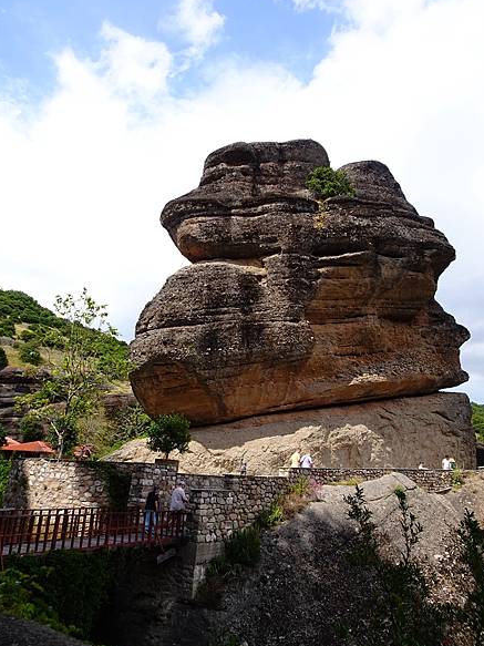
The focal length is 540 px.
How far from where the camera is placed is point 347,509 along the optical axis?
56.8 feet

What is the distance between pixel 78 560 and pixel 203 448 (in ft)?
37.0

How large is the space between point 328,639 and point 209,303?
14.0 meters

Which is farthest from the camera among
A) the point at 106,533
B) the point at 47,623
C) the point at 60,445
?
the point at 60,445

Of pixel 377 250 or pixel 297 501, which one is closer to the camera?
pixel 297 501

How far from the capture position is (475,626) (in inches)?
282

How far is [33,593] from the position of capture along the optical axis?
10968mm

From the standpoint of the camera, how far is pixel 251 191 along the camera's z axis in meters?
27.5

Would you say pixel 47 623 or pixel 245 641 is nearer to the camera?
pixel 47 623

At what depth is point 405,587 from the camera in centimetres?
902

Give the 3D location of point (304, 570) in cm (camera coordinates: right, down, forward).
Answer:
(174, 693, 1510)

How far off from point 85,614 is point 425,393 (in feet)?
64.2

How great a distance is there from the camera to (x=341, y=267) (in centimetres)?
2470

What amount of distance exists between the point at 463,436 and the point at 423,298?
692 centimetres

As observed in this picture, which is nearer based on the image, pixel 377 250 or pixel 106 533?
pixel 106 533

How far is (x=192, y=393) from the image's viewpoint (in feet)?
77.1

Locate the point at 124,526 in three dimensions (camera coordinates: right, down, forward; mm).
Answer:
(-2981, 5172, 13666)

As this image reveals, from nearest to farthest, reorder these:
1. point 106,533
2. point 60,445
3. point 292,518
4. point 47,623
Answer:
point 47,623, point 106,533, point 292,518, point 60,445

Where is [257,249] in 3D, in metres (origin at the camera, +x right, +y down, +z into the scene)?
(0.73, -3.45, 25.32)

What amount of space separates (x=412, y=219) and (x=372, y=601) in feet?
61.9

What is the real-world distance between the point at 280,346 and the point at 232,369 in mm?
2336

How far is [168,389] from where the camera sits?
2368 centimetres

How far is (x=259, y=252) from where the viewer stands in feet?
83.1
